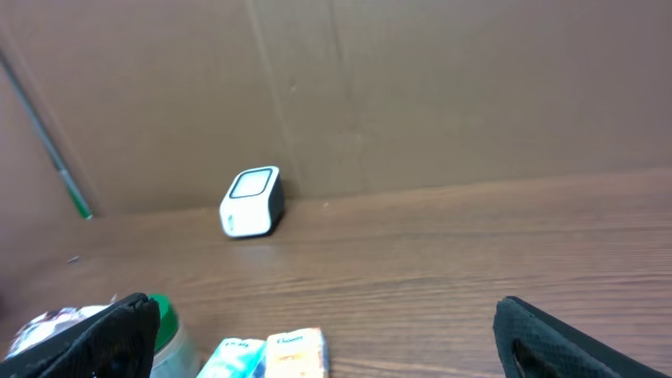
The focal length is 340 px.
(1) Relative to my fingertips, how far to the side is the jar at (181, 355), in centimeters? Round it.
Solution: 14 left
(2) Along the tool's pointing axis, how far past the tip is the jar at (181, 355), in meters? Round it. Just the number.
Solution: 0.15
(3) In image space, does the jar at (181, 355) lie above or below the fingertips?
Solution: below
